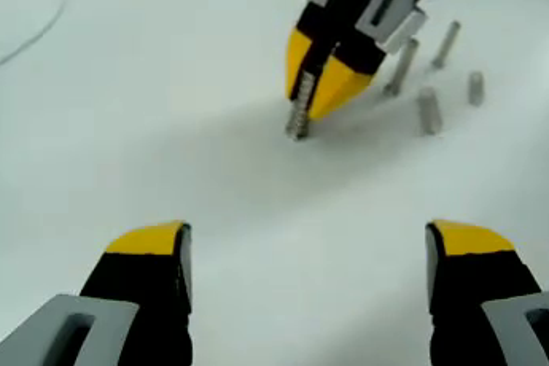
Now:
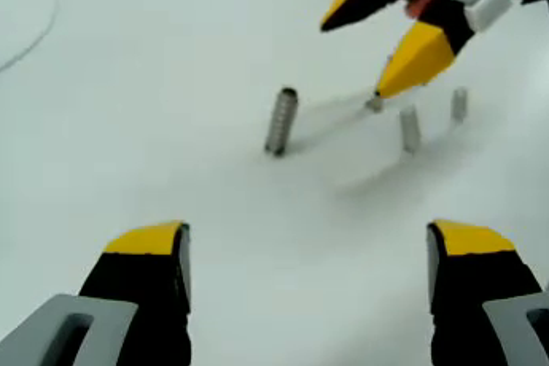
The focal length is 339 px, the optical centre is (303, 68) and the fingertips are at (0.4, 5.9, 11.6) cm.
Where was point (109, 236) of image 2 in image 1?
[110, 235]
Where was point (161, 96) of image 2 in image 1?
[170, 83]
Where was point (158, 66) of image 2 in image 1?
[168, 52]
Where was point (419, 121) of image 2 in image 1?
[438, 105]
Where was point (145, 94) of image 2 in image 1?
[155, 81]
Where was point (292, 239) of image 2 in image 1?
[304, 227]
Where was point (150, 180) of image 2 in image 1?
[156, 170]
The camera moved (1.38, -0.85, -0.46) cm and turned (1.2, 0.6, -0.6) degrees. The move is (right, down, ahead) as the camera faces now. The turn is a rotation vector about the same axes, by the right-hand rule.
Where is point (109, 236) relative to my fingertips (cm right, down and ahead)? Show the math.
Same point in image 1: (110, 235)
Lens distortion: too large to triangulate
Estimated depth ≈ 16.0 cm
Right of the camera ≈ -11.6 cm
Down from the camera ≈ 10.1 cm
From the fingertips = (right, down, depth) - fingertips = (-11.6, 10.1, 16.0) - (0.4, 5.9, 11.6) = (-12.0, 4.2, 4.4) cm
If I closed now, would that point be between the fingertips? no
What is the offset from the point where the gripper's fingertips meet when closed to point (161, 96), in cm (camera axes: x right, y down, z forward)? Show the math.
Same point in image 1: (170, 83)
Lens distortion: too large to triangulate
Estimated depth ≈ 27.1 cm
Right of the camera ≈ -12.1 cm
Down from the camera ≈ 2.4 cm
From the fingertips = (right, down, depth) - fingertips = (-12.1, 2.4, 27.1) - (0.4, 5.9, 11.6) = (-12.5, -3.5, 15.5) cm
If I closed now, would that point be between the fingertips? no
